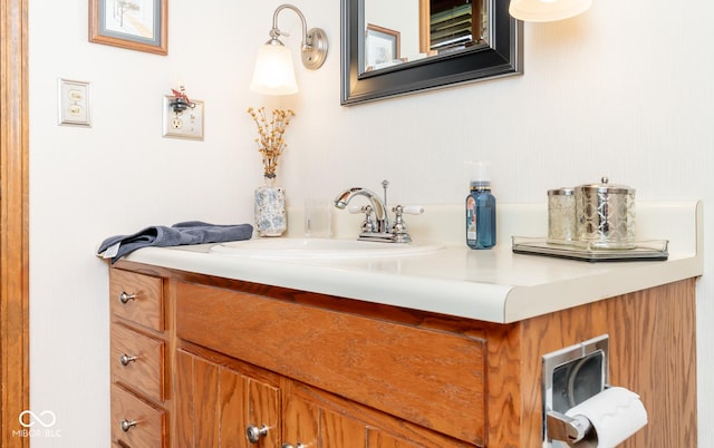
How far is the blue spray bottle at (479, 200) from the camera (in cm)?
113.0
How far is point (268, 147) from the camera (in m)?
1.730
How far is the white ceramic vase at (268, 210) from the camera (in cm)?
162.6
